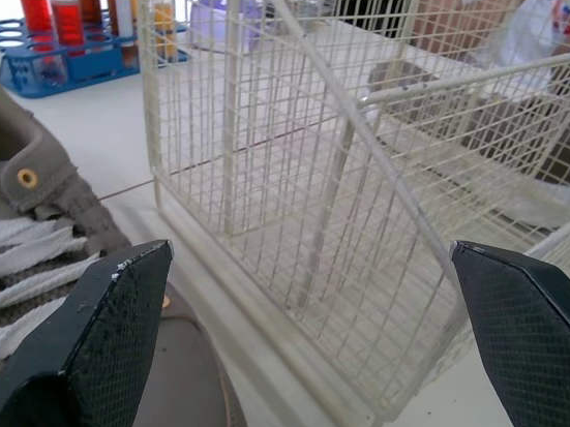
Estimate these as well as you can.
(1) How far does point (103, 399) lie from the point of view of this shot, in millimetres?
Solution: 62 millimetres
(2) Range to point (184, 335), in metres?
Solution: 0.154 metres
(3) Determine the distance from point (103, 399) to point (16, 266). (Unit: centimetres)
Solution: 11.9 centimetres
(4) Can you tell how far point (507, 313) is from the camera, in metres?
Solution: 0.077 metres
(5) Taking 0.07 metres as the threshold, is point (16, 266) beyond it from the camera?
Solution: yes
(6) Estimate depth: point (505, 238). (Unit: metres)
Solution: 0.315 metres
